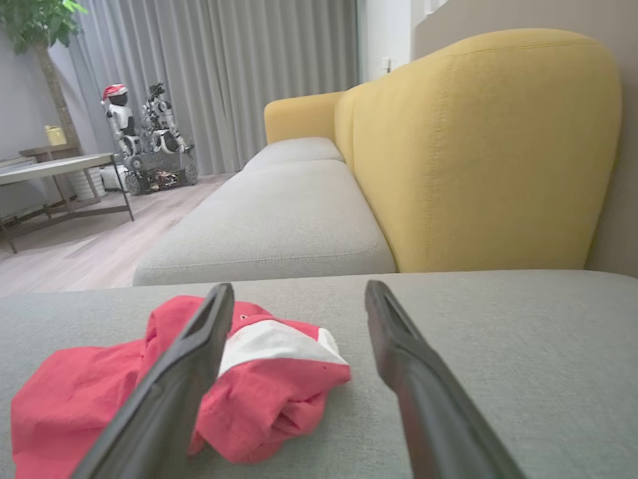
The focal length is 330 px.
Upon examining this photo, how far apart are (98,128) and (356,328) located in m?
4.42

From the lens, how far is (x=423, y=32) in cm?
155.5

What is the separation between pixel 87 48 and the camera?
339.7cm

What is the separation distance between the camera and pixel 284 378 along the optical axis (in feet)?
0.68

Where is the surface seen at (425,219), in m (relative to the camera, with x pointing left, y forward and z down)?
(-0.185, 0.590, -0.034)

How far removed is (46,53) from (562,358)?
160.08 inches

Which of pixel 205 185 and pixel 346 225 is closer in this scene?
pixel 346 225

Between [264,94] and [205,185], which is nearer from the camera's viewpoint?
[205,185]

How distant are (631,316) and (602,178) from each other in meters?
0.28

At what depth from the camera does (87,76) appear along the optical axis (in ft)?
11.45

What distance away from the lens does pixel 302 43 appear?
346.6cm

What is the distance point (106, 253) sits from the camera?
1.72 m

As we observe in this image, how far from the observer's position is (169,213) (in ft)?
7.80

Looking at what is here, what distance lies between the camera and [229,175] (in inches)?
144.77

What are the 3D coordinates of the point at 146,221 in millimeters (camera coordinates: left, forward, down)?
(1209, 2221, -126)

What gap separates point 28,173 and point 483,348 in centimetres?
235.9

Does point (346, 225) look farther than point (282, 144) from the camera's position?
No
